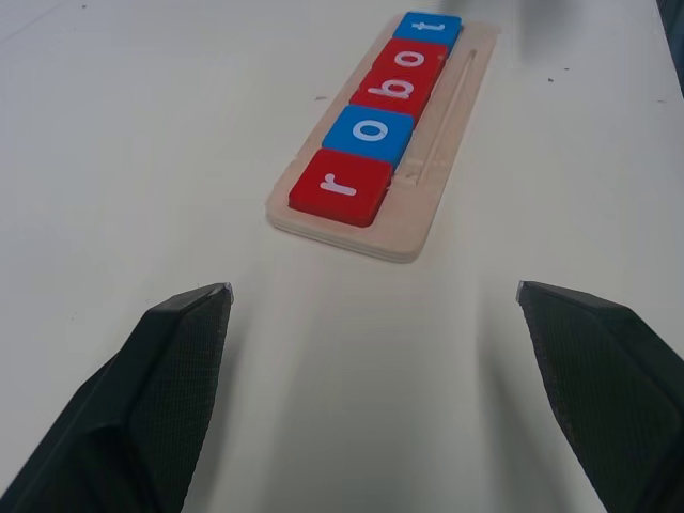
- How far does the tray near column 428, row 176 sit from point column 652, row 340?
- 97 millimeters
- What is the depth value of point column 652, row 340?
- 67 millimeters
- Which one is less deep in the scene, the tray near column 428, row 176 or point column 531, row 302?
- point column 531, row 302
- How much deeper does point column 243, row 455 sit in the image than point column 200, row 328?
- 22 millimeters
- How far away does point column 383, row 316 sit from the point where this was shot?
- 127 millimeters
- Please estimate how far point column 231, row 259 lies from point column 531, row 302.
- 93 millimeters
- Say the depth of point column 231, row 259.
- 142 millimeters
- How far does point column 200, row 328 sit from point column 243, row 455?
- 42 millimeters
